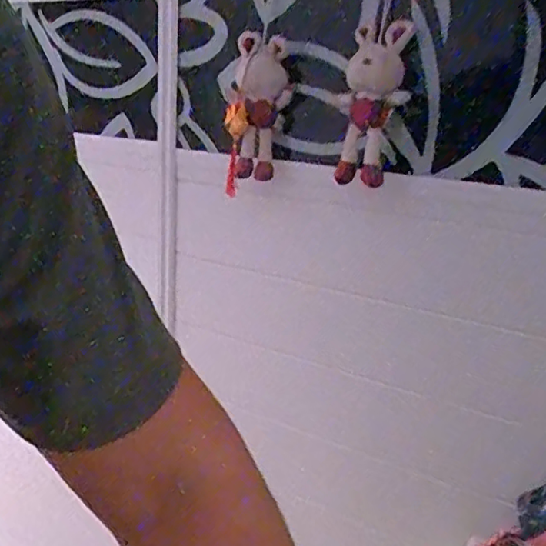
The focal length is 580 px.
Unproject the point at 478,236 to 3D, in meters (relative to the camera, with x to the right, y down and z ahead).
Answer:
(0.304, -0.054, 0.853)

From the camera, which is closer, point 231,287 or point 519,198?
point 519,198

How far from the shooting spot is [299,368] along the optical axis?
0.99 m

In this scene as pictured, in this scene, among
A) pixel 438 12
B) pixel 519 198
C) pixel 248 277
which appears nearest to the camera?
pixel 438 12

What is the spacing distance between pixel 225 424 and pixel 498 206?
0.62m

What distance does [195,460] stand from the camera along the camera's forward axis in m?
0.31

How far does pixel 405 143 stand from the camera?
0.77 m

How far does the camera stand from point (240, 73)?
0.81 metres

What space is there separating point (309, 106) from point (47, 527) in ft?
4.89

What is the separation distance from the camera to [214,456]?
1.033 ft

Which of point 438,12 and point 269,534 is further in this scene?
point 438,12

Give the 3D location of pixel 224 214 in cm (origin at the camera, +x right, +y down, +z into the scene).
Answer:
(-7.8, -9.5, 93.0)

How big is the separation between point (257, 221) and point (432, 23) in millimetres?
394

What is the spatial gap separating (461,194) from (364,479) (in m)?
0.51

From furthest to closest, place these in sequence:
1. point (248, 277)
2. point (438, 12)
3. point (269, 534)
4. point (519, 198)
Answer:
1. point (248, 277)
2. point (519, 198)
3. point (438, 12)
4. point (269, 534)

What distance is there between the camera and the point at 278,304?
955mm

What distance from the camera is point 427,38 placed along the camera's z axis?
67.3cm

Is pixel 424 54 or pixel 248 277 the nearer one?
pixel 424 54

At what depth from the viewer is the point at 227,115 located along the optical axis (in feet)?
2.77

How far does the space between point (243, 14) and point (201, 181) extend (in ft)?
0.87

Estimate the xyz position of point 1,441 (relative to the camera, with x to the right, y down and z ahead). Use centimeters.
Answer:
(-83.7, 51.9, 177.5)

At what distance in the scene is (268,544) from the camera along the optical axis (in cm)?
30.7

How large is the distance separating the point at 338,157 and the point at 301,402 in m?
0.44
